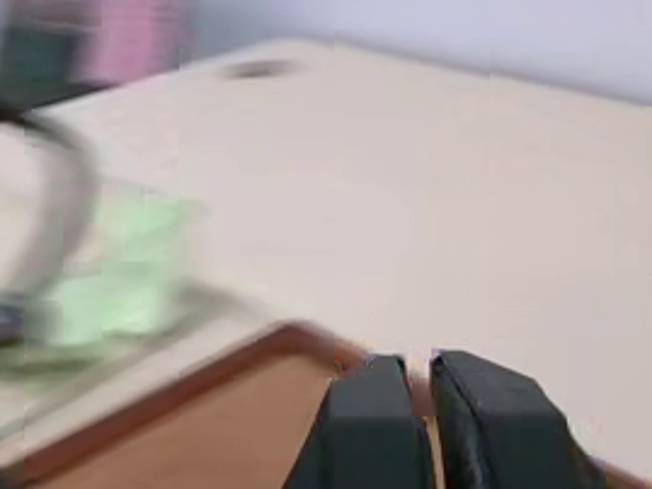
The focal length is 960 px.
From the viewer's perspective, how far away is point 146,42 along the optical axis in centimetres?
99.9

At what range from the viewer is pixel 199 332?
18.08 inches

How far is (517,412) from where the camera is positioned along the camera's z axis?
3.08 inches

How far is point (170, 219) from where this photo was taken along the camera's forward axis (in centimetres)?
47.1

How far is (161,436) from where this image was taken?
1.188 ft

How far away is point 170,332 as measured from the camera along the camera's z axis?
1.507 feet
